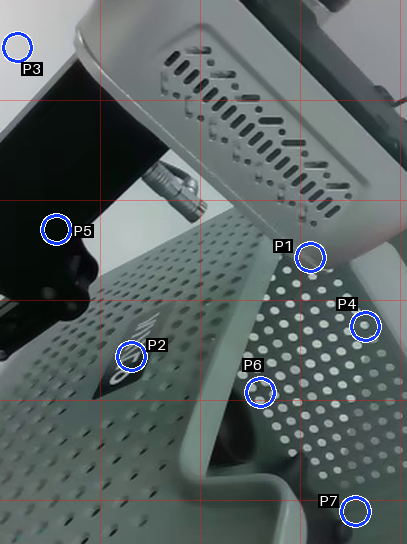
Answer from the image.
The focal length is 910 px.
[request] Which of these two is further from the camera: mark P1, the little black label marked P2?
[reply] The little black label marked P2 is the more distant one.
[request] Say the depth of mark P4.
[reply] Looks like 50.3cm.
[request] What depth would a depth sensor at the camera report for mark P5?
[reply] Mark P5 sits about 28.1cm away.
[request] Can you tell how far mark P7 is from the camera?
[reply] It's 54.6cm away.
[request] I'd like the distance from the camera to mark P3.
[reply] I'd estimate 53.7cm.
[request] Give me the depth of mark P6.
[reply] 53.9cm from the camera.
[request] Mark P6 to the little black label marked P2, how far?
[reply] approx 22.3cm
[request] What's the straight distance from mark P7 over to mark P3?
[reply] 34.0cm or so.
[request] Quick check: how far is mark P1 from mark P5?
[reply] Roughly 8.0cm.
